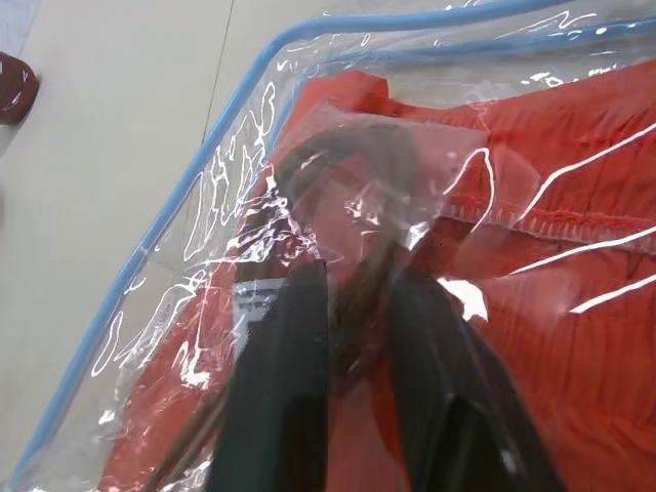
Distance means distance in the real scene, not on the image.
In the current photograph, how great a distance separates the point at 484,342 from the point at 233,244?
8.1 cm

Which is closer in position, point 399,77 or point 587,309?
point 587,309

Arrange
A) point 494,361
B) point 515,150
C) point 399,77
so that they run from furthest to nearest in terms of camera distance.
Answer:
point 399,77 > point 515,150 > point 494,361

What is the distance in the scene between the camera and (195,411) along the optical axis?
0.102m

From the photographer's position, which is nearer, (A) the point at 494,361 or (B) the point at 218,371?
(A) the point at 494,361

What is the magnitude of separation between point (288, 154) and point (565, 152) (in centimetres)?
6.9

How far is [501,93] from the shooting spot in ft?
0.380

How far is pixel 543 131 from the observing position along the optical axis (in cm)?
9.9

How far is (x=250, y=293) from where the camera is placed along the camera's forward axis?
0.341 ft

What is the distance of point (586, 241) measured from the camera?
85mm

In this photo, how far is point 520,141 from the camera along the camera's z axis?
3.93 inches

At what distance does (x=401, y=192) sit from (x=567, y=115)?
0.045 metres

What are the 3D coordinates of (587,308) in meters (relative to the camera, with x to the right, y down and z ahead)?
(0.053, 0.012, 0.081)

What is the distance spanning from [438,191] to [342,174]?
24mm

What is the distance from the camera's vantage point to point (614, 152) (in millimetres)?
88

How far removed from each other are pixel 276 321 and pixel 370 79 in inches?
3.73

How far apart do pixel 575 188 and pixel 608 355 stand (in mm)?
36

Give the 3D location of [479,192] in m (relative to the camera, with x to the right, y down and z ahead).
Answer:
(0.036, -0.013, 0.098)

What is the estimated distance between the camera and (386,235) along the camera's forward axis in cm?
9.6

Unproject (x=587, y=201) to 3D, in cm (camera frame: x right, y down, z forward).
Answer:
(5.7, -1.0, 8.8)

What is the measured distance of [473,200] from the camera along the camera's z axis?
3.83 inches

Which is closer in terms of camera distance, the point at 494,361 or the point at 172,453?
the point at 494,361

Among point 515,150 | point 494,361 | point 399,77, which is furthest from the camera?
point 399,77
